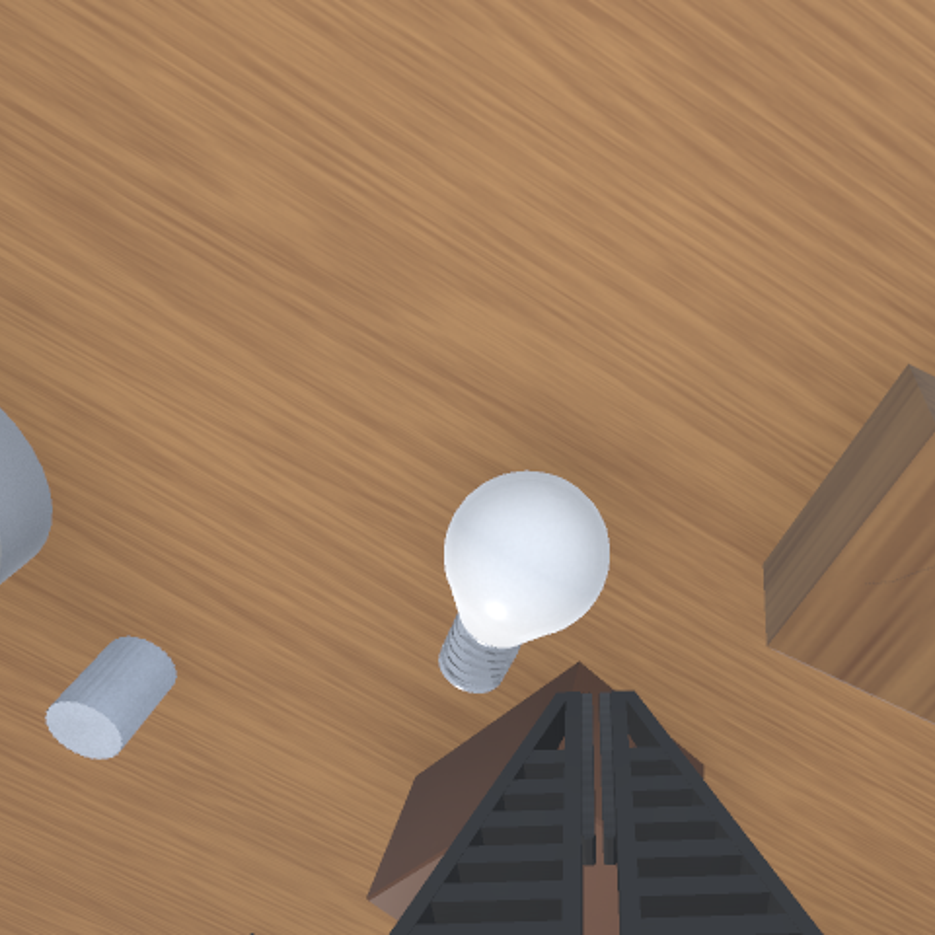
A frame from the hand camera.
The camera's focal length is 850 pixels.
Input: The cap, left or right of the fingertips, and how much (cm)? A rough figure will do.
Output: left by 11
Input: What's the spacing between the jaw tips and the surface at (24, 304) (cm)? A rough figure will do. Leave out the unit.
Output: 13
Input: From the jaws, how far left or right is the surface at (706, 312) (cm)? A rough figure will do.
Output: right by 2
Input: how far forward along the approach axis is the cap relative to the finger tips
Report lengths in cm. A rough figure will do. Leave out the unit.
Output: 4
